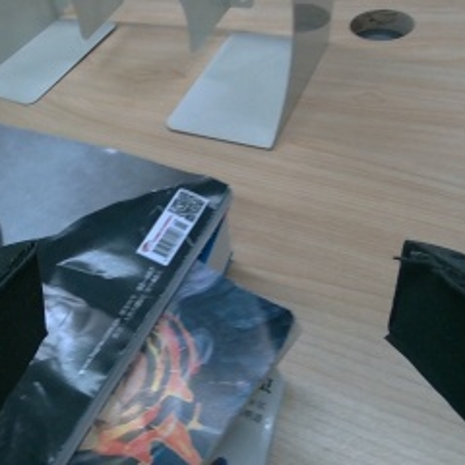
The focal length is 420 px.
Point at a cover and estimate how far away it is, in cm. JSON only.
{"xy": [223, 334], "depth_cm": 15.5}
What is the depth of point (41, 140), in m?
0.234
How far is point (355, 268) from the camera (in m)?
0.219
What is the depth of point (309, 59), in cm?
31.1
